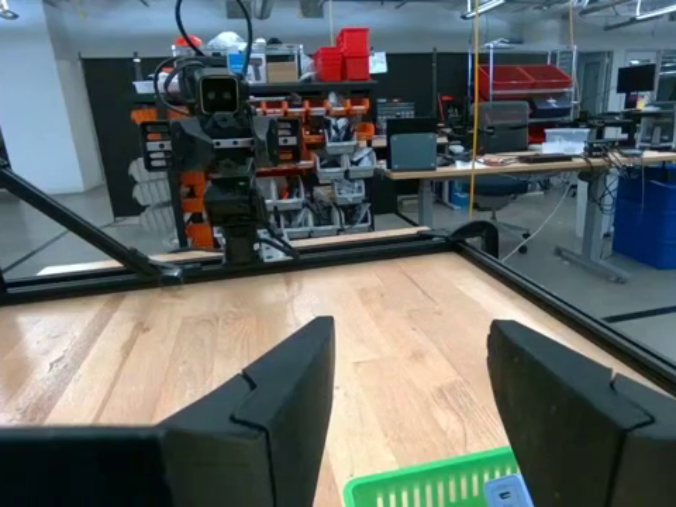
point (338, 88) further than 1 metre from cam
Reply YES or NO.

YES

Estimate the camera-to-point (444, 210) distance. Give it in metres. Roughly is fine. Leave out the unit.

3.9

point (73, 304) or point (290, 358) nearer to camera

point (290, 358)

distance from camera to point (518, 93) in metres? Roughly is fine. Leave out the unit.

4.4

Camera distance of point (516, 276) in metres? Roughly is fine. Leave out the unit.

0.6

